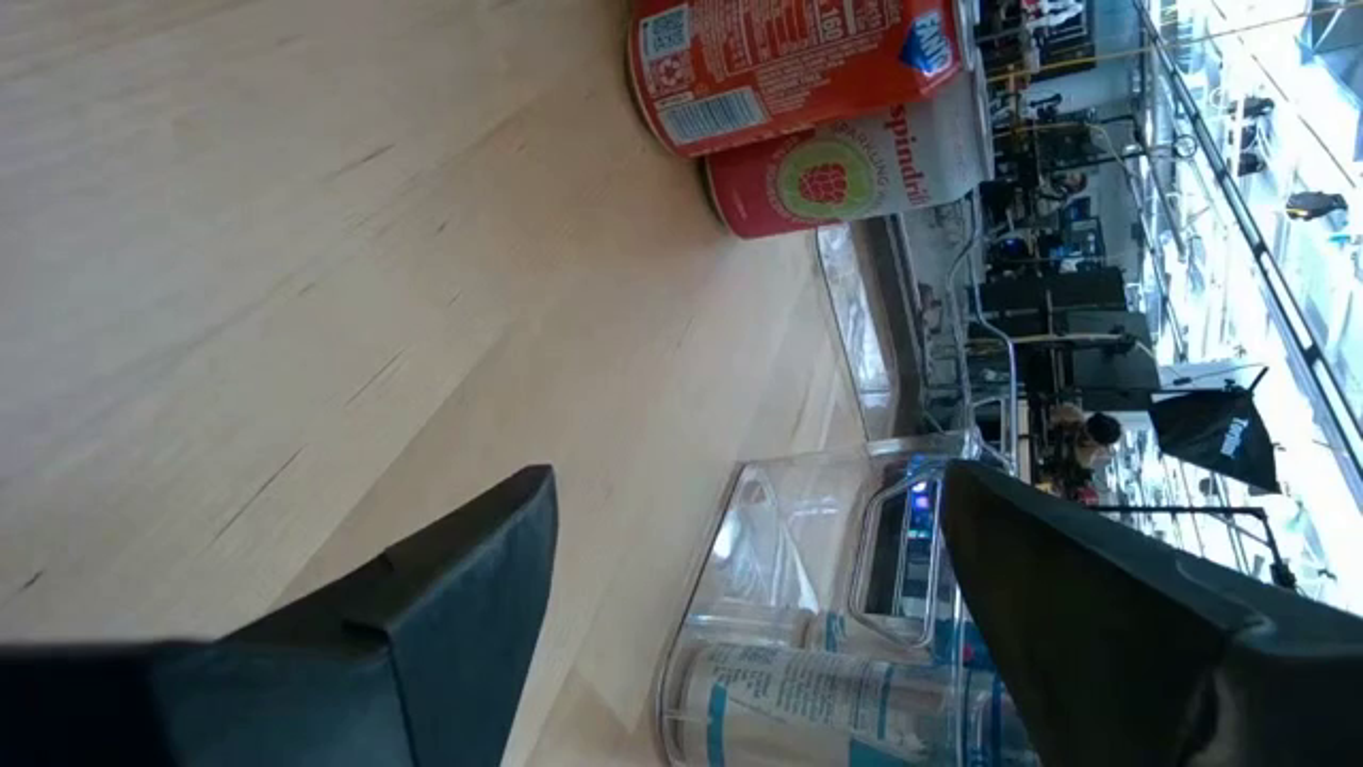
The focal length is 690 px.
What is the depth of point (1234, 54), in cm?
391.1
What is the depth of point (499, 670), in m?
0.082
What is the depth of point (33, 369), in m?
0.107
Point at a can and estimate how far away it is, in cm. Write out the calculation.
Location: (750, 67)
Endpoints: (631, 78), (950, 78)
Apparent size = 950 - 631 = 319 px
True size ≈ 11.8 cm
Distance from the camera = focal length · true size / apparent size = 690 · 11.8 / 319 = 25.5 cm
